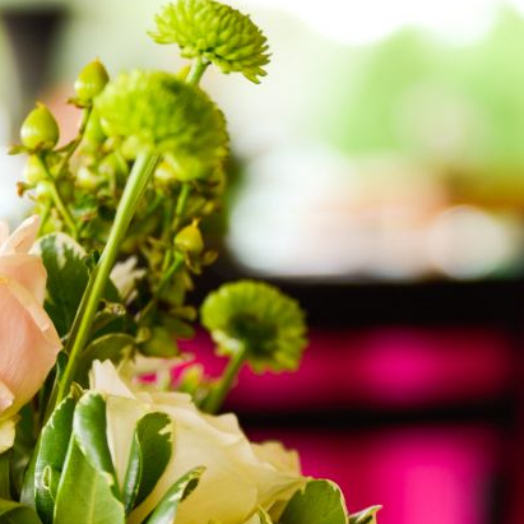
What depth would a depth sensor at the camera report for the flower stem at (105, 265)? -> It's 57.6 centimeters away.
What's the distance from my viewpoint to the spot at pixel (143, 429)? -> Around 57.6 centimeters.
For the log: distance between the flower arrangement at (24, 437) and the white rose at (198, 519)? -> About 5.4 centimeters, straight-line.
